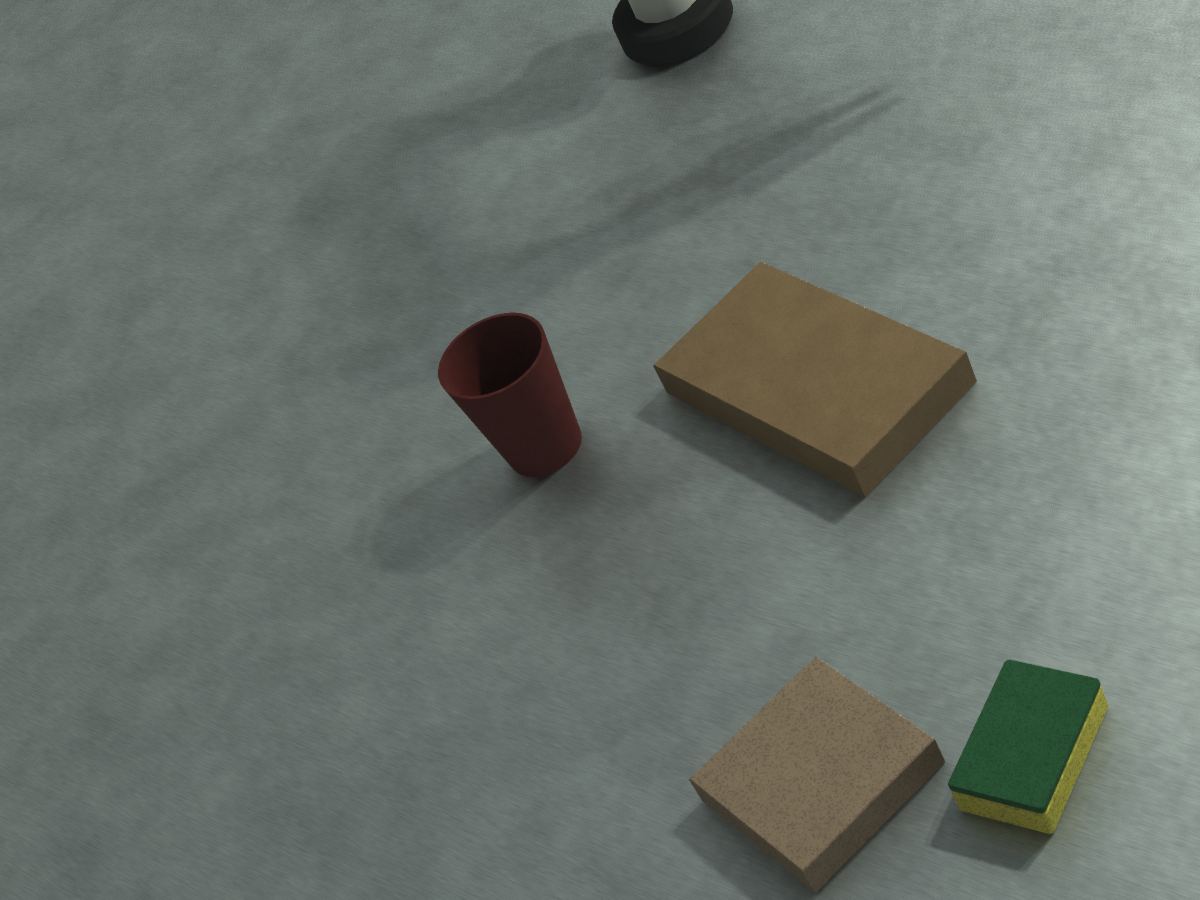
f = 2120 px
Operator: Quick one: depth of the sponge at pixel (1028, 745)? Tell me briefly.
Robot: Estimated at 1.33 m.
Operator: Estimate how far the box at pixel (817, 772) lies from point (1047, 96) in the physical scene. Tell me briefly.
Robot: Looks like 0.69 m.
Operator: What distance is the box at pixel (817, 772) from the camera at? Answer in a sentence.
Robot: It's 1.37 m away.
Operator: Between point (1047, 96) and point (1027, 797), which is further from where the shot was taken? Answer in a sentence.
Robot: Point (1047, 96) is more distant.
Operator: I need to know: is the cup at pixel (520, 409) over 3 m from the camera?
Robot: no
Operator: Let me know the depth of point (213, 166). Tell me briefly.
Robot: 2.19 m.
Operator: If you measured from the camera, how much farther would point (771, 366) be than point (839, 703)? Tell me briefly.
Robot: Roughly 0.23 m farther from the camera.
